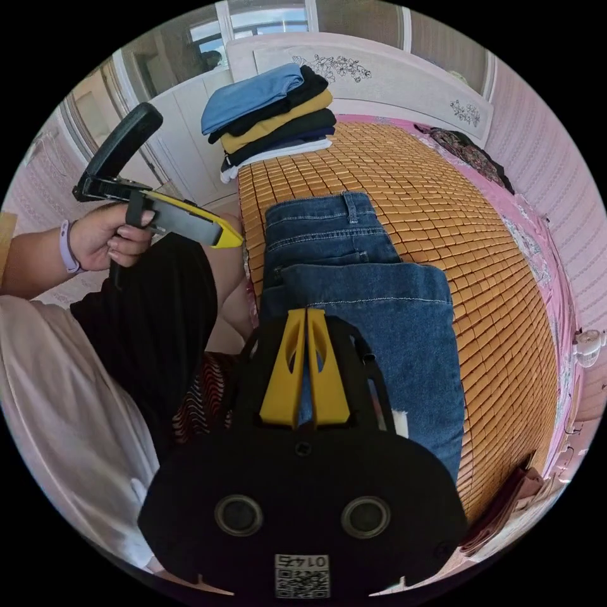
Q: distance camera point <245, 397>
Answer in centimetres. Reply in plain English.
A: Its depth is about 6.4 cm.
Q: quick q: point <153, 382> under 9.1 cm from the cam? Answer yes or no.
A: No
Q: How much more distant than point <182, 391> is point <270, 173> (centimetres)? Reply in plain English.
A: 15.4 cm.
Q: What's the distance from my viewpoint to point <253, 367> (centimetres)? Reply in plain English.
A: Roughly 7.6 cm from the viewpoint.
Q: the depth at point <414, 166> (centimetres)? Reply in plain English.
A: The camera is 39.5 cm from point <414, 166>.
